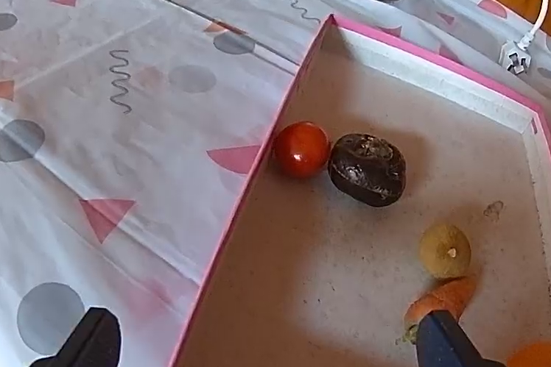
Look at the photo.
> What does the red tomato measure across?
Roughly 2.8 cm
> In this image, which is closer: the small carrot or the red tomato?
The small carrot
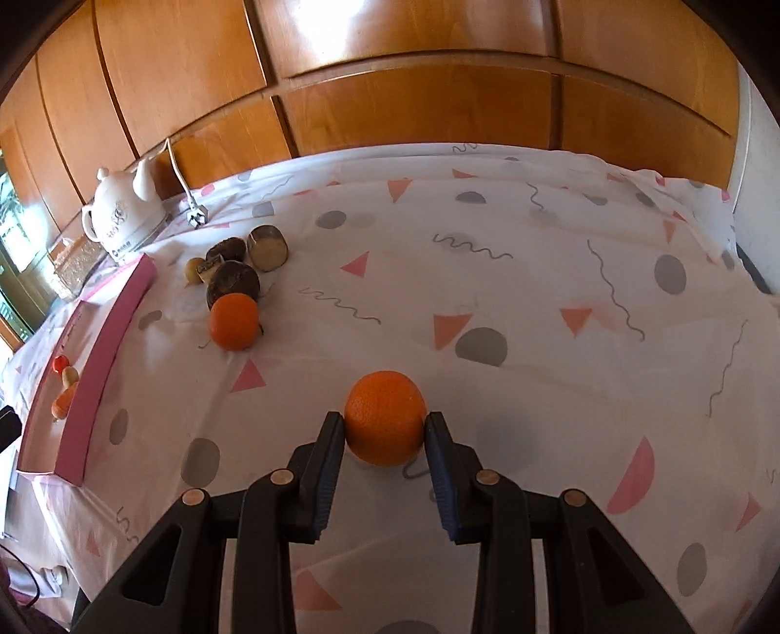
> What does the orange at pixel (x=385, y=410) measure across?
Roughly 3.2 cm
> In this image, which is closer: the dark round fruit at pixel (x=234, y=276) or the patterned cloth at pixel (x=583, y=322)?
The patterned cloth
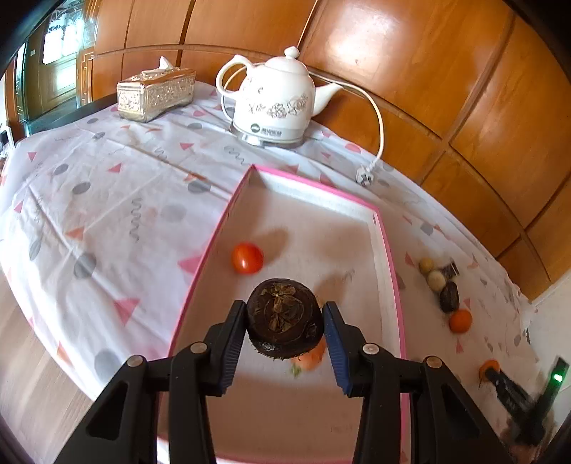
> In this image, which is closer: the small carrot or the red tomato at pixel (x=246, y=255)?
The small carrot
